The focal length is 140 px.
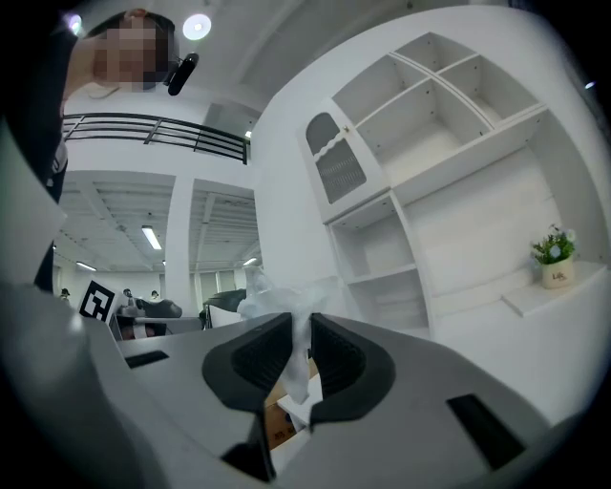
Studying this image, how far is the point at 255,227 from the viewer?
3.573 m

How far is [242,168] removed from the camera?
6.269ft

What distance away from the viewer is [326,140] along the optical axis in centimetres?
59.9

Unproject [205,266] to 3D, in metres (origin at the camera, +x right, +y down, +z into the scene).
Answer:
(-3.995, 0.970, 5.133)

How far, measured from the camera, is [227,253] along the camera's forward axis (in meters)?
4.837

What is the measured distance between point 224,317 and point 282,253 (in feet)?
2.510

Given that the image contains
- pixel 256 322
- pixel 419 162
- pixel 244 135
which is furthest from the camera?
pixel 244 135

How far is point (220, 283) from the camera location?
5.794 meters

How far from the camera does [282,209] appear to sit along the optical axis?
133.4 cm

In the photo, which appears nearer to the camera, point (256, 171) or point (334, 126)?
point (334, 126)

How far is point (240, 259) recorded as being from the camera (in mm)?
5753

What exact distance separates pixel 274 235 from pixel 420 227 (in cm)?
120.7

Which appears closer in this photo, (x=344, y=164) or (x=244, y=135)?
(x=344, y=164)

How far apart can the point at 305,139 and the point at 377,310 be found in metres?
0.999

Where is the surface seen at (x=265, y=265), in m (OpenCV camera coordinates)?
(-0.429, 0.245, 1.558)

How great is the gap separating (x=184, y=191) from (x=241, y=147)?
1570 millimetres

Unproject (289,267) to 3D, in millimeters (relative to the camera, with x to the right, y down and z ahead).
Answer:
(-128, 215, 1226)

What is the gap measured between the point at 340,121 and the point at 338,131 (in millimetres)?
52

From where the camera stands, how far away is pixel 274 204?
1444 millimetres

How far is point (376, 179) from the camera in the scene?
439 millimetres

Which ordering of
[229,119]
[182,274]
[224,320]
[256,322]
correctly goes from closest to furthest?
[256,322] → [224,320] → [182,274] → [229,119]

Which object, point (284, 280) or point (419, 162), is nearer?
point (419, 162)

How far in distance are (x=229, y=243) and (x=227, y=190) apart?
2714 millimetres
